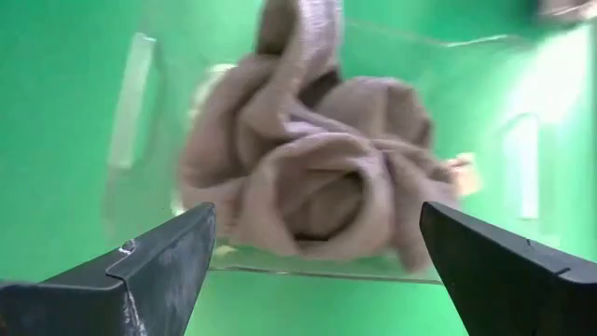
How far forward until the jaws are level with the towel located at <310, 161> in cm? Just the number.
6
